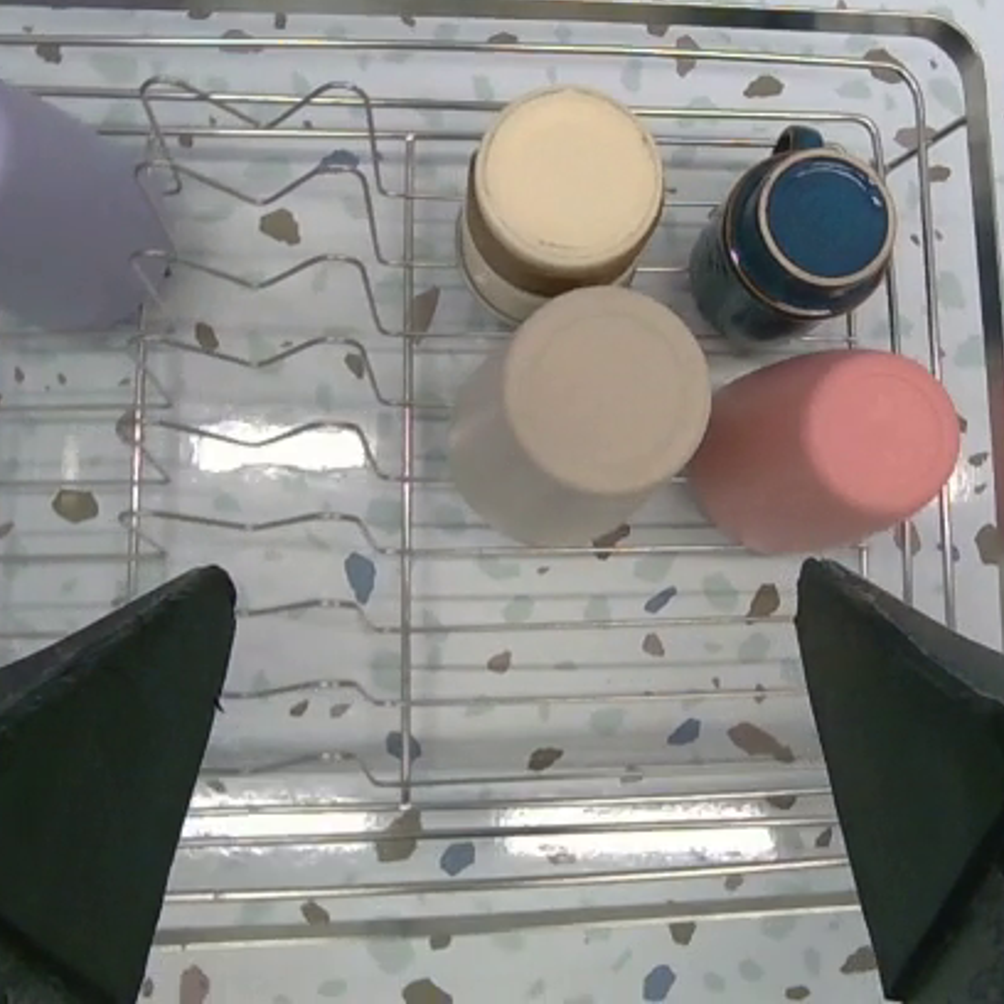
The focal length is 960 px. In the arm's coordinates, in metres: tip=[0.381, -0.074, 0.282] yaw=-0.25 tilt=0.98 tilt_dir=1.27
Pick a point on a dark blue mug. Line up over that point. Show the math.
Dark blue mug: pixel (791, 252)
Spot straight below the gripper: (496, 565)
Offset right in the picture ≈ 0.099 m
Offset up in the picture ≈ 0.108 m
Picture right, in the arm's axes = (cos(yaw), sin(yaw)) = (cos(-0.25), sin(-0.25)) = (0.969, -0.247)
Picture up, in the arm's axes = (-sin(yaw), cos(yaw)) = (0.247, 0.969)
Move = offset right × picture right + offset up × picture up = 0.099 × (0.969, -0.247) + 0.108 × (0.247, 0.969) = (0.123, 0.080) m
New position = tip + move = (0.381, -0.074) + (0.123, 0.080) = (0.504, 0.006) m
Distance to move = √(0.123² + 0.080²) = 0.147 m
Lined up before moving (within 0.02 m)? 0.147 ≥ 0.02, so no
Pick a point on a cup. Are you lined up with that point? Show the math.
Cup: pixel (584, 414)
Spot straight below the gripper: (496, 565)
Offset right in the picture ≈ 0.022 m
Offset up in the picture ≈ 0.043 m
Picture right, in the arm's axes = (cos(yaw), sin(yaw)) = (cos(-0.25), sin(-0.25)) = (0.969, -0.247)
Picture up, in the arm's axes = (-sin(yaw), cos(yaw)) = (0.247, 0.969)
Move = offset right × picture right + offset up × picture up = 0.022 × (0.969, -0.247) + 0.043 × (0.247, 0.969) = (0.032, 0.036) m
New position = tip + move = (0.381, -0.074) + (0.032, 0.036) = (0.413, -0.038) m
Distance to move = √(0.032² + 0.036²) = 0.048 m
Lined up (within 0.02 m)? 0.048 ≥ 0.02, so no
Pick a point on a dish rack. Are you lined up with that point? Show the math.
Dish rack: pixel (481, 732)
Spot straight below the gripper: (496, 565)
Offset right in the picture ≈ -0.006 m
Offset up in the picture ≈ -0.071 m
Picture right, in the arm's axes = (cos(yaw), sin(yaw)) = (cos(-0.25), sin(-0.25)) = (0.969, -0.247)
Picture up, in the arm's axes = (-sin(yaw), cos(yaw)) = (0.247, 0.969)
Move = offset right × picture right + offset up × picture up = -0.006 × (0.969, -0.247) + (-0.071) × (0.247, 0.969) = (-0.023, -0.067) m
New position = tip + move = (0.381, -0.074) + (-0.023, -0.067) = (0.358, -0.141) m
Distance to move = √((-0.023)² + (-0.067)²) = 0.071 m
Lined up (within 0.02 m)? 0.071 ≥ 0.02, so no
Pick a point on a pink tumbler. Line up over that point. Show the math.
Pink tumbler: pixel (830, 444)
Spot straight below the gripper: (496, 565)
Offset right in the picture ≈ 0.102 m
Offset up in the picture ≈ 0.038 m
Picture right, in the arm's axes = (cos(yaw), sin(yaw)) = (cos(-0.25), sin(-0.25)) = (0.969, -0.247)
Picture up, in the arm's axes = (-sin(yaw), cos(yaw)) = (0.247, 0.969)
Move = offset right × picture right + offset up × picture up = 0.102 × (0.969, -0.247) + 0.038 × (0.247, 0.969) = (0.108, 0.012) m
New position = tip + move = (0.381, -0.074) + (0.108, 0.012) = (0.489, -0.062) m
Distance to move = √(0.108² + 0.012²) = 0.109 m
Lined up before moving (within 0.02 m)? 0.109 ≥ 0.02, so no
